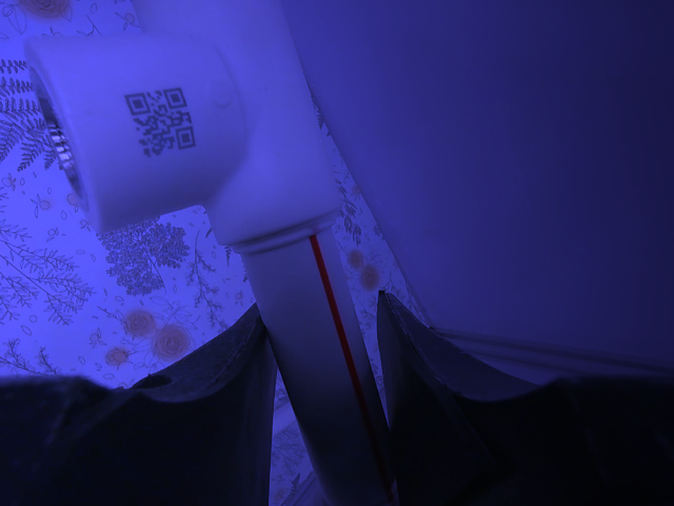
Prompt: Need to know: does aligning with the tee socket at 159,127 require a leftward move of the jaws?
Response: yes

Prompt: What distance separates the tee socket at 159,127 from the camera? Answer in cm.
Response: about 7.5 centimeters

